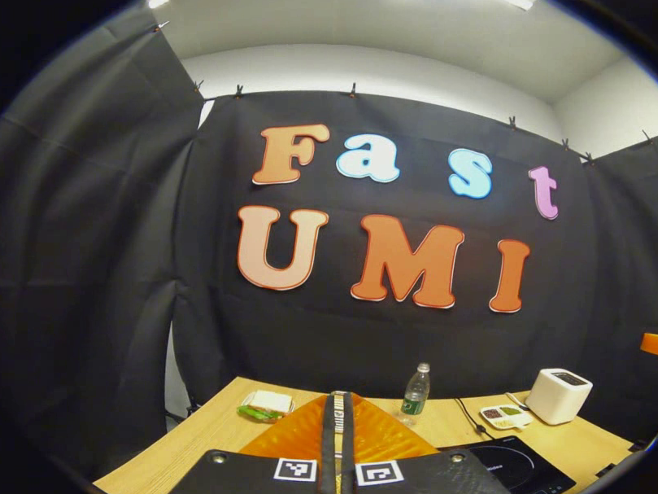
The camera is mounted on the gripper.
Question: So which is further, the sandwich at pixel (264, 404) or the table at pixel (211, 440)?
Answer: The sandwich

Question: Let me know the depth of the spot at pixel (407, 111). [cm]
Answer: 94.1 cm

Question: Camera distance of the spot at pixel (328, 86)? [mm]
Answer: 1079 mm

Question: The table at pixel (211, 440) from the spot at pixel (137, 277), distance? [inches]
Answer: 25.3 in

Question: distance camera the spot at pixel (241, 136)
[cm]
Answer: 98.8 cm

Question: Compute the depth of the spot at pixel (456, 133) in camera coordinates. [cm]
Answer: 89.0 cm

